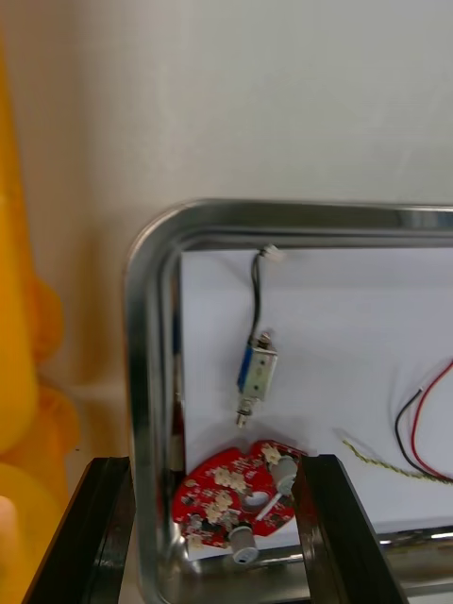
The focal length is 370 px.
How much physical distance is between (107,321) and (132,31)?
133 mm

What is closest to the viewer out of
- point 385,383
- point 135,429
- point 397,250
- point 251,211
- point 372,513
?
point 251,211

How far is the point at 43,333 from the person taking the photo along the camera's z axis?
18.2cm

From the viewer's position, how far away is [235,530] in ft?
0.774

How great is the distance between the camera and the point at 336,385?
0.222 meters

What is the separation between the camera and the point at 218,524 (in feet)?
0.760

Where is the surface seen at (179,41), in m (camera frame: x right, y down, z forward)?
(-0.016, -0.110, 0.160)

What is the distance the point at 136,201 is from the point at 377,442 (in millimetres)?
210

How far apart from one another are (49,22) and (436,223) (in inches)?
7.41

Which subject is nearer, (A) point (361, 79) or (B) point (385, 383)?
(A) point (361, 79)

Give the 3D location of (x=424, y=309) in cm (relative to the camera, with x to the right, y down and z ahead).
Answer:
(12.1, 0.9, 21.5)

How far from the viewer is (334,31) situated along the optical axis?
0.167 m

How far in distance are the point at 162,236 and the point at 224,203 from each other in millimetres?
29

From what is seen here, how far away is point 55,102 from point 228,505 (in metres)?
0.237

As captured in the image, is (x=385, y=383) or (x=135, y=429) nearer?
(x=135, y=429)

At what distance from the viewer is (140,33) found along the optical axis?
15.7 centimetres

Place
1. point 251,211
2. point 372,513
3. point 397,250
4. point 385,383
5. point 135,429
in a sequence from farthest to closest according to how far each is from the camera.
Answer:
point 372,513 > point 385,383 > point 397,250 > point 135,429 > point 251,211

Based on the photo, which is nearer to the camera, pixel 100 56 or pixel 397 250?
pixel 100 56

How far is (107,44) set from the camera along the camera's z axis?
0.514ft

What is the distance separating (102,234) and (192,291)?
5.2cm

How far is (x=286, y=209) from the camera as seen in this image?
6.15 inches

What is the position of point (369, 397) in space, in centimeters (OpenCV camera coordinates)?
(9.4, 6.5, 22.8)

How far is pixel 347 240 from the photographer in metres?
0.190
